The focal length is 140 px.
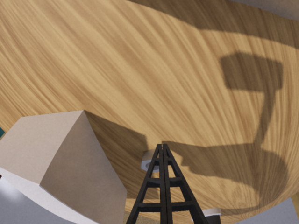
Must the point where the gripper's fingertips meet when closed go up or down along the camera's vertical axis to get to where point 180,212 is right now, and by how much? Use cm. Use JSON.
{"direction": "down", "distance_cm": 24.3}

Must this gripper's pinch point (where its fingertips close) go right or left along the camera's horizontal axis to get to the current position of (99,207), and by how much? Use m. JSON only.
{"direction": "left", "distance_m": 0.065}

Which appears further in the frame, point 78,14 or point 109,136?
point 109,136

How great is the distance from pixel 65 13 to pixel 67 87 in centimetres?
6.3

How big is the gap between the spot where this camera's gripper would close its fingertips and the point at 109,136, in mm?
54

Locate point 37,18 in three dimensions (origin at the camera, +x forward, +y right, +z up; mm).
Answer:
(70, -92, 77)

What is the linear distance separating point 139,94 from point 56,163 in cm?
8.0

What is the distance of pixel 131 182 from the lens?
197 millimetres

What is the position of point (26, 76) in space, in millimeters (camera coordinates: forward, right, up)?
(100, -125, 36)

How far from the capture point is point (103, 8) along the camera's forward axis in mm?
72

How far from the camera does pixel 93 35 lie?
8.3cm

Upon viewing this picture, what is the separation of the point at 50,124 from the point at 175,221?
0.49 metres

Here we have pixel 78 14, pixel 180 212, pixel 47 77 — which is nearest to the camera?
pixel 78 14

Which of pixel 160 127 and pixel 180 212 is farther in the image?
pixel 180 212

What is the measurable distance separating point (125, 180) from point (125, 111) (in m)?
0.13

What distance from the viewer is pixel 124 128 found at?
0.13 m

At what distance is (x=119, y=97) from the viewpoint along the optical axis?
111 mm

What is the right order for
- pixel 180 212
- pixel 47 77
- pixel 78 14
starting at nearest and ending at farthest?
pixel 78 14
pixel 47 77
pixel 180 212

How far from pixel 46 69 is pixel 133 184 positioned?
7.63 inches

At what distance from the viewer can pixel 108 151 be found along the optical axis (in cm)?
15.3

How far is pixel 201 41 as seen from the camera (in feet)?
0.27

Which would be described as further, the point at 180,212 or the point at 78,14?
the point at 180,212

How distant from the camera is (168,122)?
0.12 m

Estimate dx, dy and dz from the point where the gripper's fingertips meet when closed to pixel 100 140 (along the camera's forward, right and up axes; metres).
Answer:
(0.010, -0.065, 0.001)

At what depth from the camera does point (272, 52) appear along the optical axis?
0.08 metres

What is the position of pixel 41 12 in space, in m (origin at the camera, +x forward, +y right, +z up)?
(0.067, -0.087, 0.080)

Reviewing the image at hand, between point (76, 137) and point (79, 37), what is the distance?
7.9 cm
